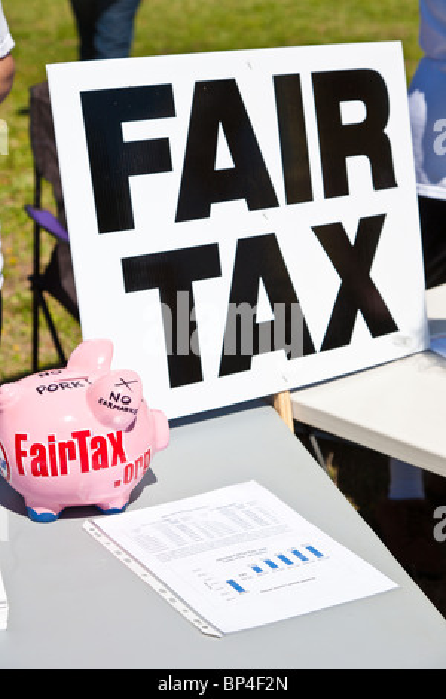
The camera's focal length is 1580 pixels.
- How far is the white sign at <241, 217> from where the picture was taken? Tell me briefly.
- The camera is 226cm from the white sign at <241, 217>.
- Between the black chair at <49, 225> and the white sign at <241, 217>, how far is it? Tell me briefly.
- Around 85cm.
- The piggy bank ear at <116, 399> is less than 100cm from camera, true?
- No
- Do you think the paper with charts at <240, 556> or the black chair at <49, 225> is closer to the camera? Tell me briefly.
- The paper with charts, it seems.
